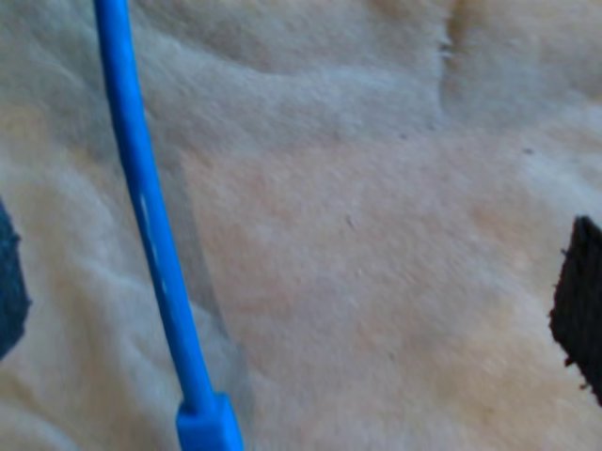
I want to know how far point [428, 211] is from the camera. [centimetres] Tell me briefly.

In camera coordinates, point [428, 211] has a depth of 22 centimetres.

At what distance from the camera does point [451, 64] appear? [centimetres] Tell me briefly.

In this image, the depth of point [451, 64] is roughly 20 centimetres.

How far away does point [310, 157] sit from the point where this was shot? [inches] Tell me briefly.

Point [310, 157] has a depth from the camera of 8 inches.

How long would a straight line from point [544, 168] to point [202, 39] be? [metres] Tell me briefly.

The distance from point [544, 168] to point [202, 39] is 0.13 metres.

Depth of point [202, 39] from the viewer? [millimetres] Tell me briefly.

Point [202, 39] is at a depth of 193 millimetres.

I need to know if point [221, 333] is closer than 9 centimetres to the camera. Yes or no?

No

